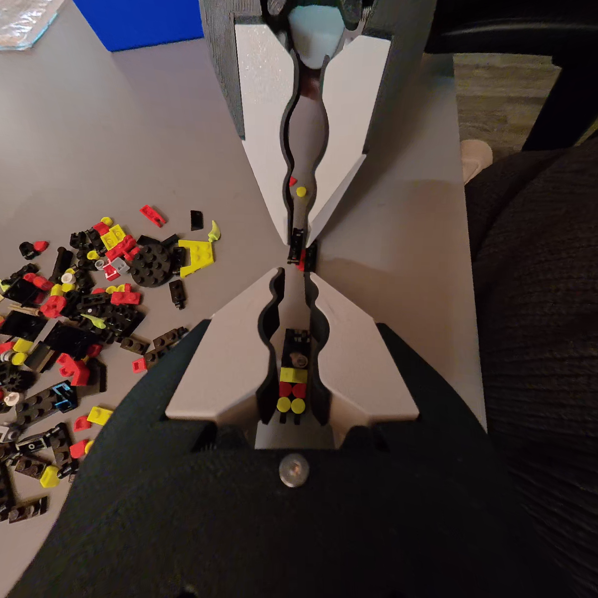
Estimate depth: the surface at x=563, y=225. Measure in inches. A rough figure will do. 5 inches
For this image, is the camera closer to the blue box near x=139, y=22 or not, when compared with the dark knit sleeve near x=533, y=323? no
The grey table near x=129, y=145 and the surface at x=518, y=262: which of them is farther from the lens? the grey table near x=129, y=145
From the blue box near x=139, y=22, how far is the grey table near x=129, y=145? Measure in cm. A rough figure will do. 15 centimeters
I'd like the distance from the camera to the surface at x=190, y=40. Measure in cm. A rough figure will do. 28 centimeters
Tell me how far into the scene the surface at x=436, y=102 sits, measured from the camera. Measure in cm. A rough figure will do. 23 centimeters
